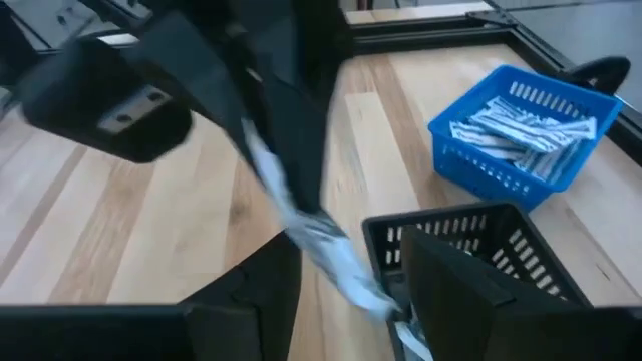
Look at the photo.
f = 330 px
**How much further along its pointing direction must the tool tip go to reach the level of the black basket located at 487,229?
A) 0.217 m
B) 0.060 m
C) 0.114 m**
C

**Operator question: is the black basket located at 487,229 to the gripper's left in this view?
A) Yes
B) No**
B

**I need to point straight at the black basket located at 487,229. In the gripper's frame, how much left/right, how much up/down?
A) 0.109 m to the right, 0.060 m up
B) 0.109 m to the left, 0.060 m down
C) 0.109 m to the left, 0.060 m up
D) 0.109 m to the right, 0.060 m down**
D

